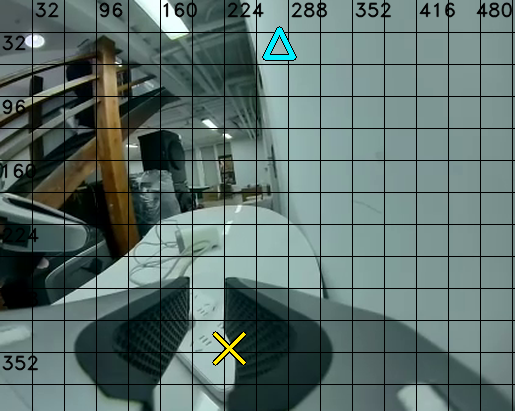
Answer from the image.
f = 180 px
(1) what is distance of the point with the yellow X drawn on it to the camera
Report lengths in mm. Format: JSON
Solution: {"estimate_mm": 174}
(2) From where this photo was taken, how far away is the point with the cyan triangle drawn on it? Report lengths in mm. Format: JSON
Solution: {"estimate_mm": 391}
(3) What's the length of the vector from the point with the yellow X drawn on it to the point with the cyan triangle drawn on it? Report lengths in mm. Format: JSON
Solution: {"estimate_mm": 620}
